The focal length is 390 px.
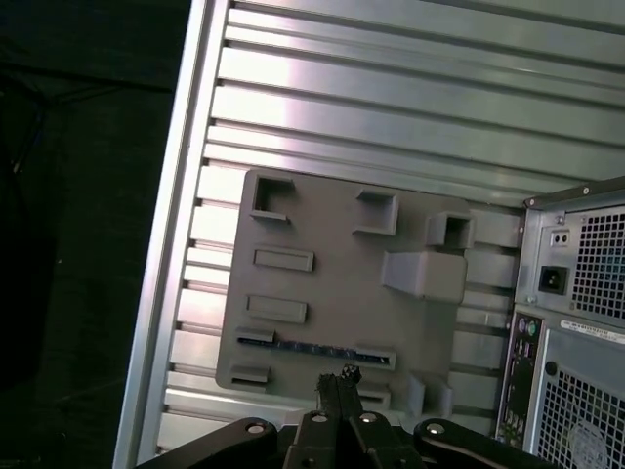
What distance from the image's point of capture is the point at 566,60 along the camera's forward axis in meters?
0.382

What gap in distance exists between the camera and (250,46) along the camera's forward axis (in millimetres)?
380

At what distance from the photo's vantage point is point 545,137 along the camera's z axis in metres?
0.381

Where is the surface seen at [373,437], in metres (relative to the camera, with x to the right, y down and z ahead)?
(0.016, 0.052, 0.101)

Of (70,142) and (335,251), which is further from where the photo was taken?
(70,142)

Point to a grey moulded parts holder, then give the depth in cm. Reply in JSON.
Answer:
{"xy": [332, 265], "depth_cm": 36.5}

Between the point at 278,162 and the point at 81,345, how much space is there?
1092 mm

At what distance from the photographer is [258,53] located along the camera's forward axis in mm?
380

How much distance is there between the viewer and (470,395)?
0.371 metres

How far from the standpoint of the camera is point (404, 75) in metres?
0.380

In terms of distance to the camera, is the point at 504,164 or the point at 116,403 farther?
the point at 116,403

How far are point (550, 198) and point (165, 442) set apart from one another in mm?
416

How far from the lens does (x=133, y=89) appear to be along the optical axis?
118.9 centimetres

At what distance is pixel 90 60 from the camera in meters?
1.201

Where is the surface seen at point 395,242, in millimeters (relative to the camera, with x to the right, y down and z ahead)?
(81, 3, 368)

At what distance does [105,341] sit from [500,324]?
114.1 cm

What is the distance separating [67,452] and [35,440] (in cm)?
10.1

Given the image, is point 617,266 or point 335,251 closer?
point 617,266
